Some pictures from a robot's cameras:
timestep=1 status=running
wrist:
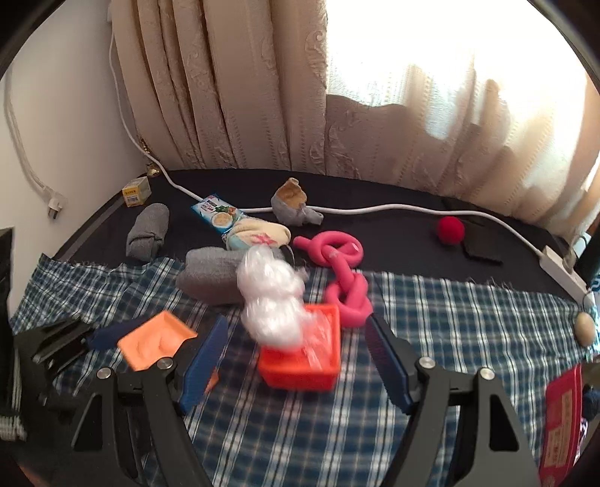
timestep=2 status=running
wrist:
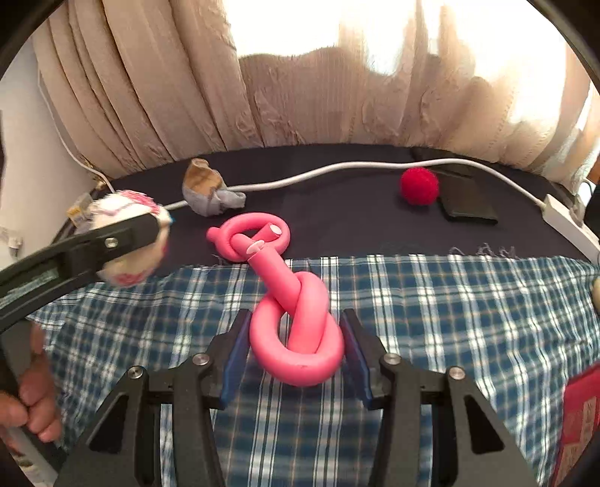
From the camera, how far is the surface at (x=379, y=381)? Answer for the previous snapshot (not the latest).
The camera is 16.3 cm from the surface at (x=379, y=381).
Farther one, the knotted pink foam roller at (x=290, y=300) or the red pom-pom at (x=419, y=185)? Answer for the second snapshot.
That's the red pom-pom.
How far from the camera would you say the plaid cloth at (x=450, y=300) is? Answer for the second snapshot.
14.5 cm or so.
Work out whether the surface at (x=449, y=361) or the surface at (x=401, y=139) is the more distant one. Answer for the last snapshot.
The surface at (x=401, y=139) is farther.
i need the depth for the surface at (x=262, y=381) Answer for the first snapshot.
17.0 cm or so.
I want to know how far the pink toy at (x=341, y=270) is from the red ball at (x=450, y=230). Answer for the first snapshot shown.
They're about 18.0 cm apart.
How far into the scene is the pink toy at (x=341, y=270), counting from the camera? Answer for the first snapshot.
Close to 21.9 cm.
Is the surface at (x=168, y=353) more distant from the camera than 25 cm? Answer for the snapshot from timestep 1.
no
